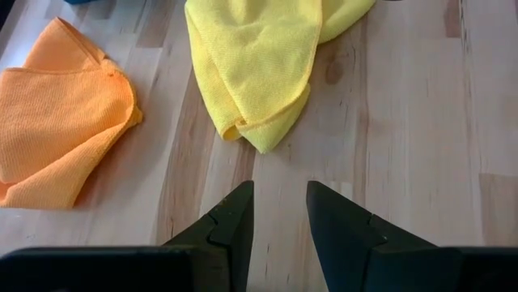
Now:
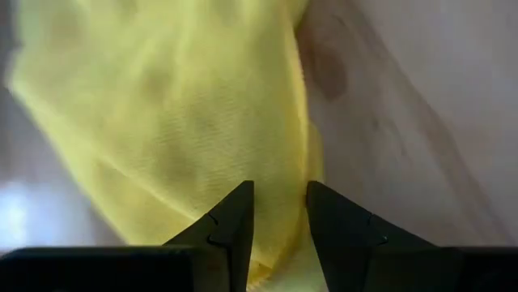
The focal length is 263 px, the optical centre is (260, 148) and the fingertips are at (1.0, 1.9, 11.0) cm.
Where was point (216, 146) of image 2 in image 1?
[257, 74]
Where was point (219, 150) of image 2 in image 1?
[258, 77]
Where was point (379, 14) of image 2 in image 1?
[373, 56]
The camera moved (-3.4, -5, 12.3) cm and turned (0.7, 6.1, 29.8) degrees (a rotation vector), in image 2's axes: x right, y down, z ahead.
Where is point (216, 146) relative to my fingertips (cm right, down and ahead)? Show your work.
Match in image 1: (257, 74)
Lens distortion: small
Without the rotation = (257, 74) rotated by (-0.7, -6.1, -29.8) degrees = (194, 95)
Parallax in y = 95 - 146 = -51 px
Pixels from centre = 95 - 148 = -53 px
Depth = (focal length * move down - pixels from centre * move ahead) / parallax = (263 * (-5) - (-53) * 12.3) / (-51) = (-1315 - (-651.9)) / (-51) = -663.1 / (-51) = 13.0 cm
Right of the camera = (x - centre x) * depth / focal length = (216 - 260) * 13.0 / 263 = -2.2 cm
Down from the camera = (y - centre y) * depth / focal length = (146 - 148) * 13.0 / 263 = -0.1 cm
Offset = (right, down, depth) - fingertips = (-2.2, -0.1, 13.0) - (1.0, 1.9, 11.0) = (-3.2, -2.0, 2.0) cm
Is that point where the fingertips would close? no
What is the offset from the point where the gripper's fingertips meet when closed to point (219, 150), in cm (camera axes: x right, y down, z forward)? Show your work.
Match in image 1: (258, 77)
Lens distortion: small
Without the rotation = (258, 77) rotated by (-0.7, -6.1, -29.8) degrees = (196, 97)
Parallax in y = 97 - 150 = -53 px
Pixels from centre = 97 - 148 = -51 px
Depth = (focal length * move down - pixels from centre * move ahead) / parallax = (263 * (-5) - (-51) * 12.3) / (-53) = (-1315 - (-627.3)) / (-53) = -687.7 / (-53) = 13.0 cm
Right of the camera = (x - centre x) * depth / focal length = (219 - 260) * 13.0 / 263 = -2.0 cm
Down from the camera = (y - centre y) * depth / focal length = (150 - 148) * 13.0 / 263 = 0.1 cm
Offset = (right, down, depth) - fingertips = (-2.0, 0.1, 13.0) - (1.0, 1.9, 11.0) = (-3.0, -1.8, 2.0) cm
Is that point where the fingertips would close? no
